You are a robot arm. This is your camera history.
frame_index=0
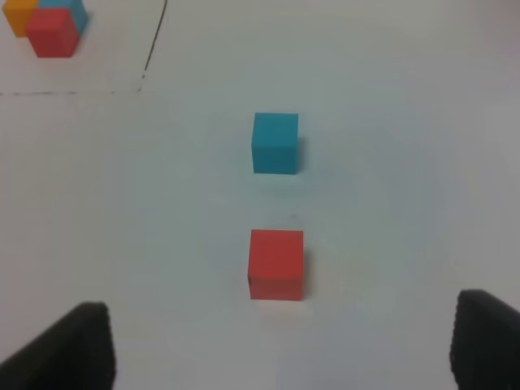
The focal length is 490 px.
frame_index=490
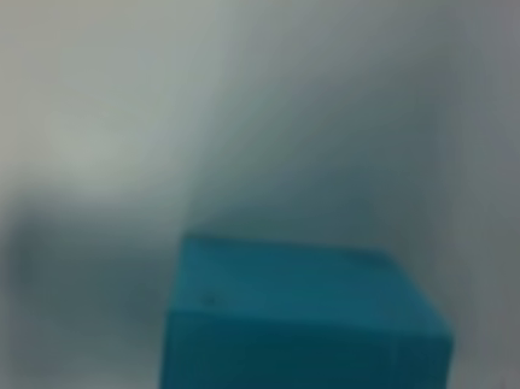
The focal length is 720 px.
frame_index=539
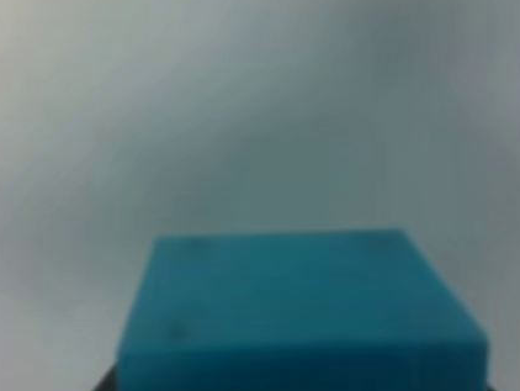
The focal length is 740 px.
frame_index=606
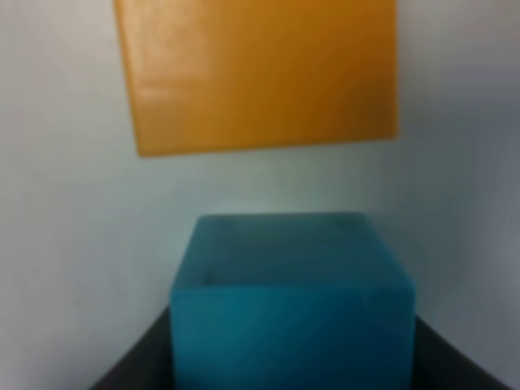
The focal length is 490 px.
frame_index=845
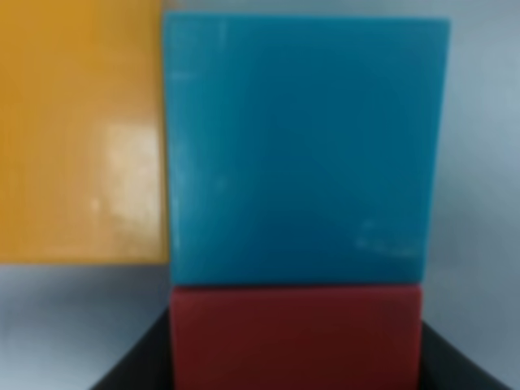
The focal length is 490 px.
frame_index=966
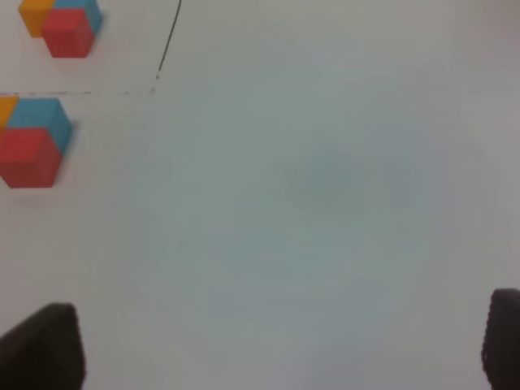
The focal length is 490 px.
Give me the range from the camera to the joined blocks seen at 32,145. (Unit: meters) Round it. Depth: 0.44 meters.
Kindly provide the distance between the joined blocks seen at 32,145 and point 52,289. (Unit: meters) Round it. Close to 0.13 meters.
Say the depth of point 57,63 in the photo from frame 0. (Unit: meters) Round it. About 0.57 meters.
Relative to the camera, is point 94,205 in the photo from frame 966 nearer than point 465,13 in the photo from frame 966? yes
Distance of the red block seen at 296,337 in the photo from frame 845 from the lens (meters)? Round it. Depth: 0.08 meters.
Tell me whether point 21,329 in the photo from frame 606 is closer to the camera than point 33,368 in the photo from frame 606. no
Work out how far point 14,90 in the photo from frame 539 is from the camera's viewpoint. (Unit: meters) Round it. Maybe 0.16 meters.
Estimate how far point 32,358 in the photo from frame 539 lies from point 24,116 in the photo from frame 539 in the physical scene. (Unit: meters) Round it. About 0.06 meters, straight-line.
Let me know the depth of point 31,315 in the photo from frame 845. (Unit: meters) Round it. Depth: 0.12 meters.
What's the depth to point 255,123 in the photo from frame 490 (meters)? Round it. Depth: 0.13 meters.
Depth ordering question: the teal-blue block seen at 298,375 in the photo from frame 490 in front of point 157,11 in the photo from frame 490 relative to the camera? yes
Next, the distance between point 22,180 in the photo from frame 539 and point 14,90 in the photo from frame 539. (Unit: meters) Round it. They're about 0.02 meters apart.
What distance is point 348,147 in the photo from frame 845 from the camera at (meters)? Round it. 0.08 meters from the camera.
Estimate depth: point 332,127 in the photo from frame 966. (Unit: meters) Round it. I'd estimate 0.50 meters.
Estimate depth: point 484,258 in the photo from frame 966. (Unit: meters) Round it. 0.40 meters from the camera.
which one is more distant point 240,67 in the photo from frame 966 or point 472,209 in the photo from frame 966 The more distant is point 240,67 in the photo from frame 966.
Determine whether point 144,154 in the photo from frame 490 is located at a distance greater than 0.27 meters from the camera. no
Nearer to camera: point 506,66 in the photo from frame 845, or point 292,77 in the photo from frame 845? The nearer one is point 292,77 in the photo from frame 845.
